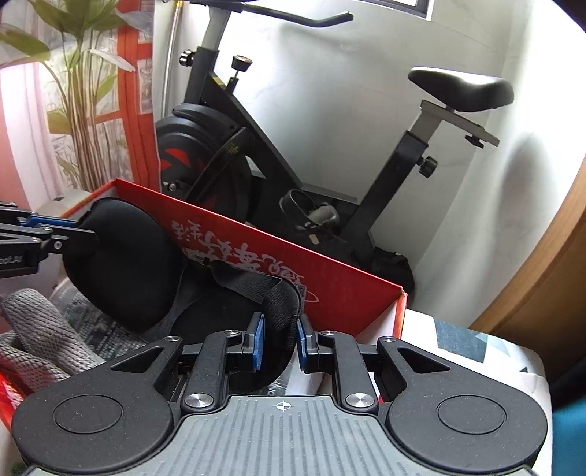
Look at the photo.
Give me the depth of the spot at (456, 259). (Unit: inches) 26.4
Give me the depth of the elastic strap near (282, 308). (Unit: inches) 5.8
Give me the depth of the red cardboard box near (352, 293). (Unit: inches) 8.2
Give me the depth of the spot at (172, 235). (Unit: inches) 10.1
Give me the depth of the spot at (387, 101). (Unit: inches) 28.5
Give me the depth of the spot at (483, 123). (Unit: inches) 23.6
